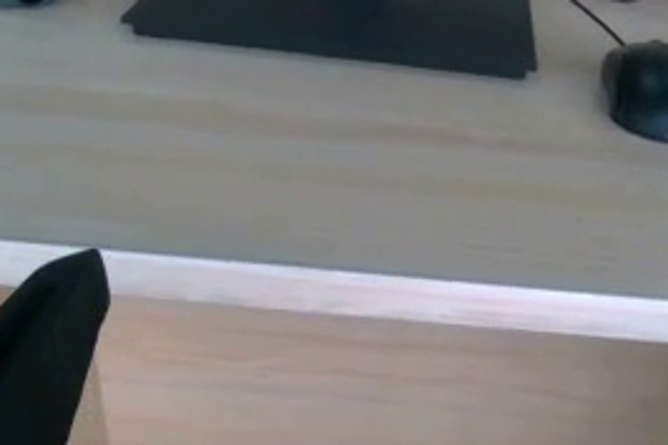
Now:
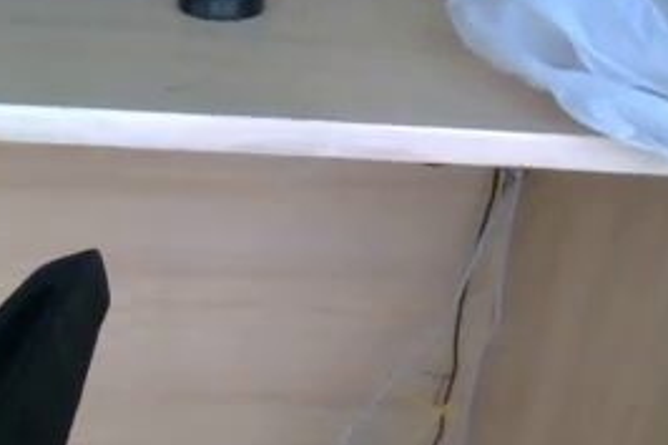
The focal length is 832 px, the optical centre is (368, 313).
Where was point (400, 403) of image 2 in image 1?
out of view
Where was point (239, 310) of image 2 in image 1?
[472, 391]
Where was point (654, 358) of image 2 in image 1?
out of view
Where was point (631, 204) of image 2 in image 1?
out of view
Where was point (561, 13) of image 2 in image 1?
out of view
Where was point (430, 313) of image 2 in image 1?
out of view
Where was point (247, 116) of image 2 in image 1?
out of view
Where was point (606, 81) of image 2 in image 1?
out of view
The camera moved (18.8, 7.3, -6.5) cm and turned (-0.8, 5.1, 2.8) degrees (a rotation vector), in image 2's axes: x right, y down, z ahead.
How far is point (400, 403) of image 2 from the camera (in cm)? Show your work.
In image 1: out of view, so can't triangulate
Depth by eye ≈ 108.7 cm
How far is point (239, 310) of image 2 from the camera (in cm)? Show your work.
In image 1: (472, 391)
Lens distortion: small
With the camera's turn undone = (472, 391) rotated by (0.8, -5.1, -2.8) degrees = (401, 375)
Disparity in x = 401 - 239 = 162 px
Pixels from centre = 401 - 368 = 33 px
Depth = (focal length * move right - pixels from centre * move ahead) / disparity = (832 * 18.8 - 33 * (-6.5)) / 162 = (15641.6 - (-214.5)) / 162 = 15856.1 / 162 = 97.9 cm
